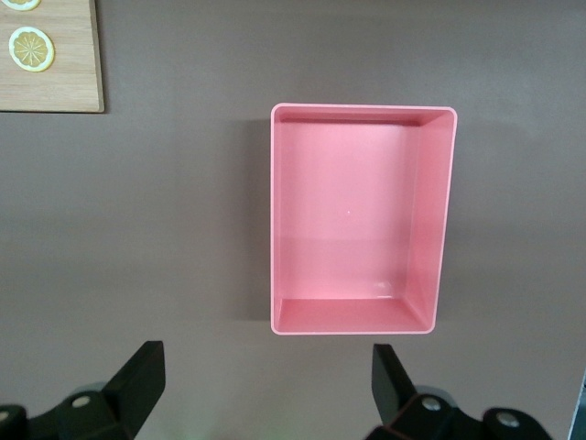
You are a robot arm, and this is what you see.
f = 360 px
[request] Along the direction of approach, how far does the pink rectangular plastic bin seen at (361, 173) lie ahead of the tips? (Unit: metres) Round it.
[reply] 0.41 m.
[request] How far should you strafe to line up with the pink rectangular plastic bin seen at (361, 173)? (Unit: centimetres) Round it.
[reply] Right: 12 cm.
